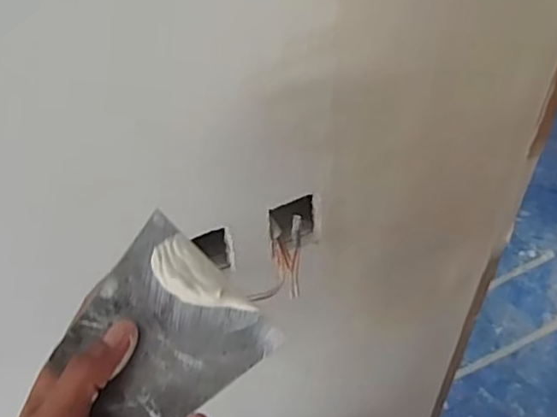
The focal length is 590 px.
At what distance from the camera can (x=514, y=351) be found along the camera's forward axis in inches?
75.54

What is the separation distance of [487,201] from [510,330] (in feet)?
4.41

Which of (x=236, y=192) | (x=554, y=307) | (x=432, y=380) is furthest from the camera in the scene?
(x=554, y=307)

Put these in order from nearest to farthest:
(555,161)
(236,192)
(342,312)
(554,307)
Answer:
(236,192) < (342,312) < (554,307) < (555,161)

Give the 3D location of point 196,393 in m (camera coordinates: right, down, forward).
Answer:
(-0.041, 0.092, 0.299)

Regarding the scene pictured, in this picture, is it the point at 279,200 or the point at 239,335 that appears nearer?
the point at 239,335

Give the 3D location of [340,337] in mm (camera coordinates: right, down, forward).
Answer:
(87, 179, 834)

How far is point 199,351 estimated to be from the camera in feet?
1.01

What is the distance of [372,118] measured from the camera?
0.56m

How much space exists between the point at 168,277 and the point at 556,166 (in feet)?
8.36

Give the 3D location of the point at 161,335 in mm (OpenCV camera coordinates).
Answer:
(-63, 68, 318)

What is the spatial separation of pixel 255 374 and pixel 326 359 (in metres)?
0.12

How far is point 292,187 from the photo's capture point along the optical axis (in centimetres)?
57.4

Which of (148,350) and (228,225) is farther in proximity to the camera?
(228,225)

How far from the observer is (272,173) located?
1.835ft

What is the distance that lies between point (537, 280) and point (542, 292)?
2.39 inches

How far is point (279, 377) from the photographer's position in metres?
0.81

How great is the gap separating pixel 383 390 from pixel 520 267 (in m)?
1.34

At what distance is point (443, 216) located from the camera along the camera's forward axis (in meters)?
0.77

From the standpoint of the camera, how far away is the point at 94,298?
0.34 meters

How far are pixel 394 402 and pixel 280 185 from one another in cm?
70.8

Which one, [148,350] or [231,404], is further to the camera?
[231,404]

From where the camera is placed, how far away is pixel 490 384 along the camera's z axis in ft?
6.04
